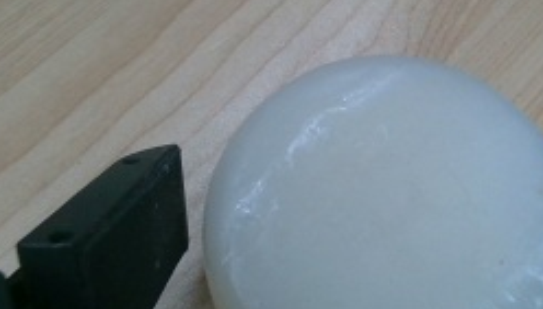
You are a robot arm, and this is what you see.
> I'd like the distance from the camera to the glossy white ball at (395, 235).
About 7.3 centimeters.
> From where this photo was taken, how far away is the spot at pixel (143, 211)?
About 7.8 centimeters.
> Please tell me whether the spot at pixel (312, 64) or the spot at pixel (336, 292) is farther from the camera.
The spot at pixel (312, 64).
